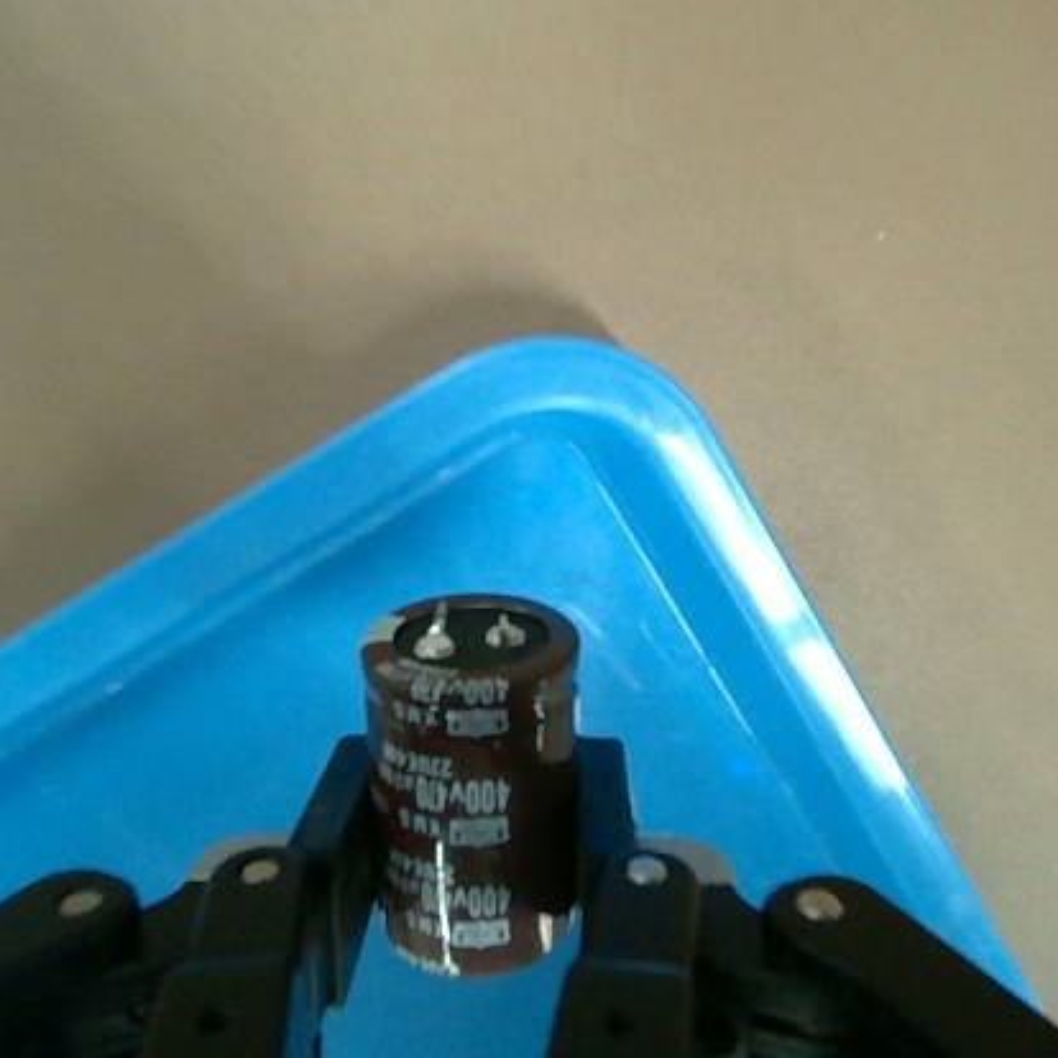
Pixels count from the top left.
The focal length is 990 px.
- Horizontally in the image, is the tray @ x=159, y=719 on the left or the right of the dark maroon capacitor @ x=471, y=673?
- left
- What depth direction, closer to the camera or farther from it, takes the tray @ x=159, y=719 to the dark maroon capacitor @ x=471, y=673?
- closer
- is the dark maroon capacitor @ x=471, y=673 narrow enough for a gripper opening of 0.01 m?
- no
